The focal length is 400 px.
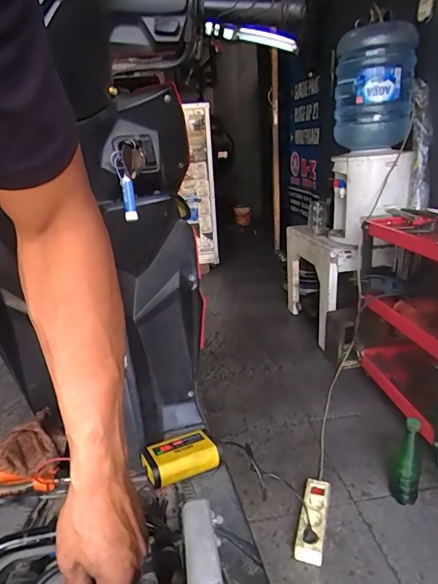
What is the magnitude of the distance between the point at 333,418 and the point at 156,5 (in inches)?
44.62

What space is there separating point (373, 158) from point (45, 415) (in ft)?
4.196

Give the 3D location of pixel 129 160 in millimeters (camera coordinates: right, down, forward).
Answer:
(-133, -195, 592)

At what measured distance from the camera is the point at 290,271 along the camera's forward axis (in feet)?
6.325

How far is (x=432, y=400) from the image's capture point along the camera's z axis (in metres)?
1.189

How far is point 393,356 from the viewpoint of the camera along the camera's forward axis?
134.5 cm

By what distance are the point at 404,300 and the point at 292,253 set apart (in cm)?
75.1

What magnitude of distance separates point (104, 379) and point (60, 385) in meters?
0.037

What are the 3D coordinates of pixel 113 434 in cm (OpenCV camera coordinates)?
(-9.7, 13.2, 36.9)

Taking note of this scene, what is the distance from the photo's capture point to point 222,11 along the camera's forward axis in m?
0.513

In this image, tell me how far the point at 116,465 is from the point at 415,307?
0.969 m

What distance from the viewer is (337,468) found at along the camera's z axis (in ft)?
3.425

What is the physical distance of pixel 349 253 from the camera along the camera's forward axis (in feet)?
4.735

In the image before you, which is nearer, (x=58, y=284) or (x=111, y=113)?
(x=58, y=284)

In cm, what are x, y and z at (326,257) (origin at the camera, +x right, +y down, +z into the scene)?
(40.4, -13.0, 150.6)

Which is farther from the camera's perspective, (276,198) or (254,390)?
(276,198)

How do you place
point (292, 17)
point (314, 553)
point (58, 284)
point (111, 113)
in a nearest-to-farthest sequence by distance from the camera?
point (58, 284), point (292, 17), point (111, 113), point (314, 553)

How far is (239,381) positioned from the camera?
144.9 cm

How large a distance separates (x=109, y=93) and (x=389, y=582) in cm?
99.1

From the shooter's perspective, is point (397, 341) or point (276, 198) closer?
point (397, 341)

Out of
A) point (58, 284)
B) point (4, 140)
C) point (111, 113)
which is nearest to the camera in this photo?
point (4, 140)

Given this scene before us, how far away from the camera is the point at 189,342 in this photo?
758 mm

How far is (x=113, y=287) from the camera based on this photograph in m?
0.366
